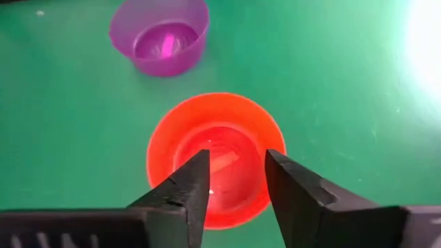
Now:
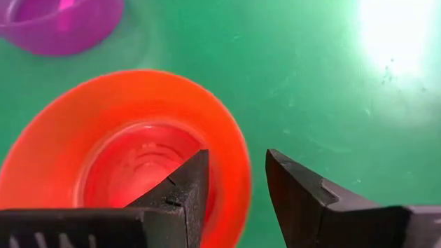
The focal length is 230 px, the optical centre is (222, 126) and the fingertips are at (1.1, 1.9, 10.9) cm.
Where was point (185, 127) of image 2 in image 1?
[244, 131]
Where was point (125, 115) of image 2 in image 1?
[204, 121]
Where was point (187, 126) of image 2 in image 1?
[245, 130]
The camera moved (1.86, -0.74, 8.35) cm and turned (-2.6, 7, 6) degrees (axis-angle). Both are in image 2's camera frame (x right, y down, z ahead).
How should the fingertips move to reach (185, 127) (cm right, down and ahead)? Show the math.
Same point in image 1: (244, 131)
Lens distortion: small
With the camera's turn undone = (244, 131) rotated by (2.6, -7, -6) degrees = (216, 120)
Parallax in x = 216 - 185 = 31 px
Pixels from centre = 216 - 222 = -6 px
Depth = (focal length * move right - pixels from centre * move ahead) / parallax = (230 * 1.86 - (-6) * 8.35) / 31 = (427.8 - (-50.1)) / 31 = 477.9 / 31 = 15.4 cm
Right of the camera = (x - centre x) * depth / focal length = (185 - 222) * 15.4 / 230 = -2.5 cm
Down from the camera = (y - centre y) * depth / focal length = (127 - 126) * 15.4 / 230 = 0.1 cm
Offset = (right, down, depth) - fingertips = (-2.5, 0.1, 15.4) - (1.1, 1.9, 10.9) = (-3.6, -1.8, 4.5) cm
Between the fingers? no
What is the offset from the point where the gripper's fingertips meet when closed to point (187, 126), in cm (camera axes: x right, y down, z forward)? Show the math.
Same point in image 1: (245, 130)
Lens distortion: small
With the camera's turn undone = (245, 130) rotated by (2.6, -7, -6) degrees = (217, 119)
Parallax in x = 217 - 187 = 30 px
Pixels from centre = 217 - 222 = -5 px
Depth = (focal length * move right - pixels from centre * move ahead) / parallax = (230 * 1.86 - (-5) * 8.35) / 30 = (427.8 - (-41.75)) / 30 = 469.55 / 30 = 15.7 cm
Right of the camera = (x - centre x) * depth / focal length = (187 - 222) * 15.7 / 230 = -2.4 cm
Down from the camera = (y - centre y) * depth / focal length = (126 - 126) * 15.7 / 230 = 0.0 cm
Offset = (right, down, depth) - fingertips = (-2.4, 0.0, 15.7) - (1.1, 1.9, 10.9) = (-3.5, -1.9, 4.8) cm
Between the fingers? no
